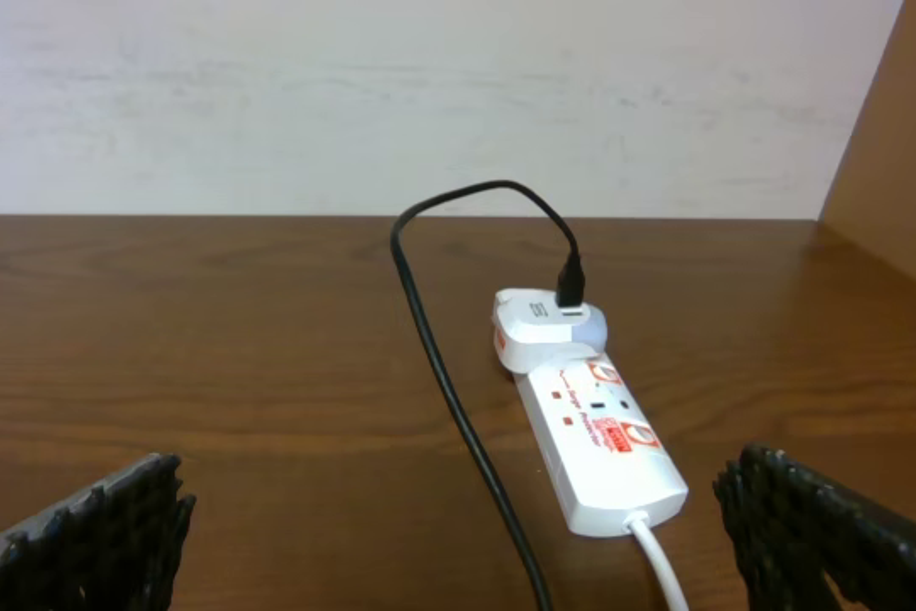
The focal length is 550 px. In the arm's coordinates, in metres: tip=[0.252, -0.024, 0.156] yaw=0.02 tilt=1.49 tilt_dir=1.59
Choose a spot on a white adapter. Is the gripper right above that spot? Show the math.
White adapter: at (545, 321)
Going straight down, the gripper lands: below the picture
Gap right in the picture ≈ 0.069 m
Gap up in the picture ≈ 0.234 m
Picture right, in the arm's axes = (cos(yaw), sin(yaw)) = (cos(0.02), sin(0.02)) = (1.000, 0.020)
Picture up, in the arm's axes = (-sin(yaw), cos(yaw)) = (-0.020, 1.000)
Move = gap right * picture right + gap up * picture up = 0.069 * (1.000, 0.020) + 0.234 * (-0.020, 1.000) = (0.064, 0.235) m
New position = tip + move = (0.252, -0.024) + (0.064, 0.235) = (0.316, 0.211) m
Distance to move = sqrt(0.064^2 + 0.235^2) = 0.244 m
Lined up (within 0.02 m)? 0.244 >= 0.02, so no
